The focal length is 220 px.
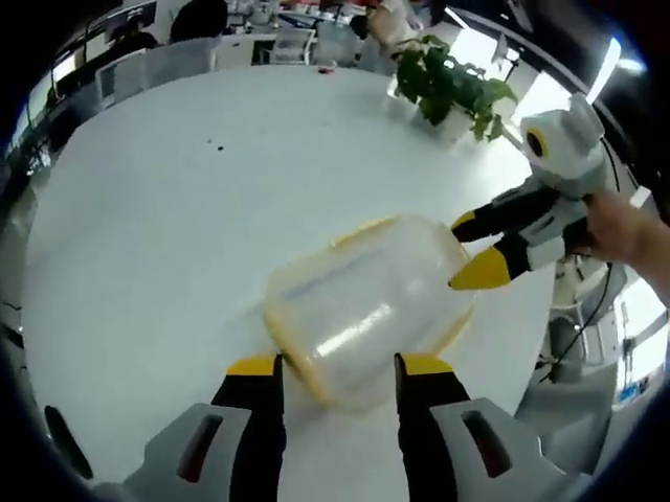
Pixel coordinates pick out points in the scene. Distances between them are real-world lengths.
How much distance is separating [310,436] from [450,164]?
0.573 meters

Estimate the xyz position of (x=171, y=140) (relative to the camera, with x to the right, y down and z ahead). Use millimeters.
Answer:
(-299, -197, 269)

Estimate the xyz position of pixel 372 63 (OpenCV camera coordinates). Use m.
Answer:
(0.185, -1.109, 0.945)

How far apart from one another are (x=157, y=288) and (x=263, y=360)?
0.162 metres

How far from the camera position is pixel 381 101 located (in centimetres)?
58.7

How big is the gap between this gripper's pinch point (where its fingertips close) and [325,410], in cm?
9.2

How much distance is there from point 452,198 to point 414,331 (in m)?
0.288

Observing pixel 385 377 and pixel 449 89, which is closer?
pixel 385 377

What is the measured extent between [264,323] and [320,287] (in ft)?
0.206

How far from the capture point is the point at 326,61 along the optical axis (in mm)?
1174

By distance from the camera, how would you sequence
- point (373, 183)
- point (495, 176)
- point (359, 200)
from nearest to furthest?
1. point (359, 200)
2. point (373, 183)
3. point (495, 176)

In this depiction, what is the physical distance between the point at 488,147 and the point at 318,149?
0.846 meters

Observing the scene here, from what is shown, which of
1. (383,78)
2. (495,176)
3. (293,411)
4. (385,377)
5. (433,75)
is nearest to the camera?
(293,411)

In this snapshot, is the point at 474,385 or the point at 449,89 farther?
the point at 449,89

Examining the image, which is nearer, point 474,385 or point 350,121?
point 474,385

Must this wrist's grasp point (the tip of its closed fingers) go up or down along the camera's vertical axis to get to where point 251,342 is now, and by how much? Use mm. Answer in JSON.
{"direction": "down", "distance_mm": 28}

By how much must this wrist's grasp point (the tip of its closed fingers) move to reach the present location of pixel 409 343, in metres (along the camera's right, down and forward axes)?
(0.071, 0.040, 0.076)

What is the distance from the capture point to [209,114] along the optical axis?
1.094 ft

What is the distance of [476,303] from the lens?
10.32 inches

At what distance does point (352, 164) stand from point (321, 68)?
723 mm

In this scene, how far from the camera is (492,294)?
11.07 inches

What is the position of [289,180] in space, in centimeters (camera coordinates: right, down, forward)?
(-6.8, -9.6, 28.2)

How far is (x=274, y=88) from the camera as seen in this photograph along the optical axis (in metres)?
0.465

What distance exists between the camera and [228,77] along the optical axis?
476mm

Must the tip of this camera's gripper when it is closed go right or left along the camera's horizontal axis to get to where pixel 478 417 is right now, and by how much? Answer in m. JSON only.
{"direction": "right", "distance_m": 0.046}

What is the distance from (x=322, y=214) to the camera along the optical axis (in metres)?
0.266

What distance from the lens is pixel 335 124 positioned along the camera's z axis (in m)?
0.403
